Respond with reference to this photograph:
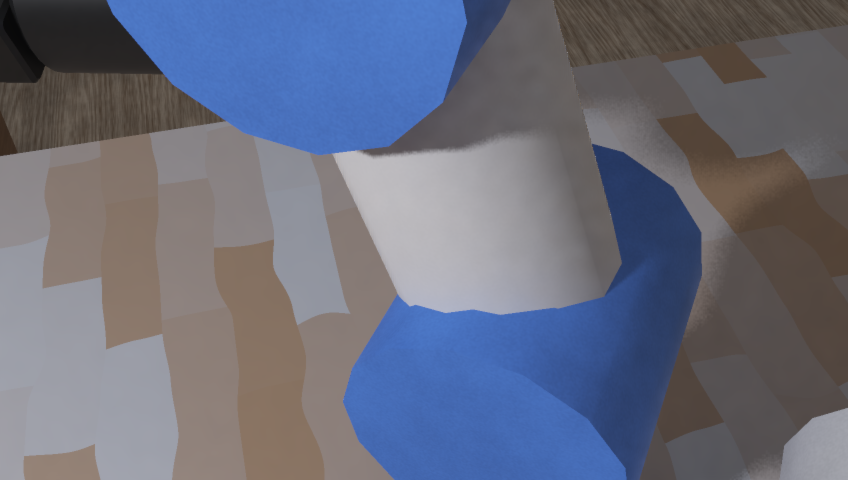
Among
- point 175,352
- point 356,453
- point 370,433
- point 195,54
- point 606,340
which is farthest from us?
point 175,352

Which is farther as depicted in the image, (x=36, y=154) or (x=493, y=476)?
(x=36, y=154)

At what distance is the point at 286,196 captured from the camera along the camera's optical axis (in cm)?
53.5

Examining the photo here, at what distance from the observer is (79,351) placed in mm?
455

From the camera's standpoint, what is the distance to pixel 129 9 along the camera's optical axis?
177 mm

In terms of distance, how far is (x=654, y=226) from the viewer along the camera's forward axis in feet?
0.808

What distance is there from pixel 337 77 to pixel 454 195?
0.136 ft

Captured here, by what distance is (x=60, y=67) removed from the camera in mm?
298

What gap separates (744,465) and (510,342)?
24.6 centimetres

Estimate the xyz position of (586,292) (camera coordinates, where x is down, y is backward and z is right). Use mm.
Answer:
(13, -221, 39)

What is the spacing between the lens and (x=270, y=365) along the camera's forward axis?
44.8 centimetres

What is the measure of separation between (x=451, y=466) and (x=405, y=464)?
16mm

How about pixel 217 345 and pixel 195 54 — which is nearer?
pixel 195 54

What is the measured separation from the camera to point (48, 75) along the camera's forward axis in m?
2.040

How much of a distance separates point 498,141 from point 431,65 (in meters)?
0.038

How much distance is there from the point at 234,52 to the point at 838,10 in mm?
2343

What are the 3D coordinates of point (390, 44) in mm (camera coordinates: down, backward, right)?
(-33, -156, -6)

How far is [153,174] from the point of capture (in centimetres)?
54.9

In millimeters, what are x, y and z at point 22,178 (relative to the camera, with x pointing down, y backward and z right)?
(-37, -547, -240)

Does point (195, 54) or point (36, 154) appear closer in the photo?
point (195, 54)

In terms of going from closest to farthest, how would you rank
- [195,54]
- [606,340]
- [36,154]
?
[195,54] < [606,340] < [36,154]

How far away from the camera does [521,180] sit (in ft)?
0.645
